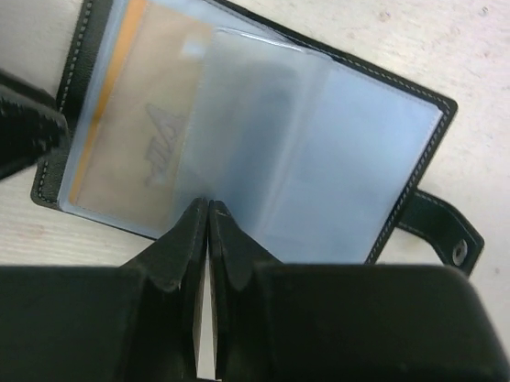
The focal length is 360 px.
Question: How long would the tan credit card seen at (129, 158) be if I held it up to a ruler in mm?
Answer: 90 millimetres.

Question: From this photo, how wide is the tan credit card seen at (129, 158) in mm?
Answer: 36 millimetres.

Question: Find the depth of the card holder seen at (431, 219). In mm, please.
Answer: 164 millimetres.

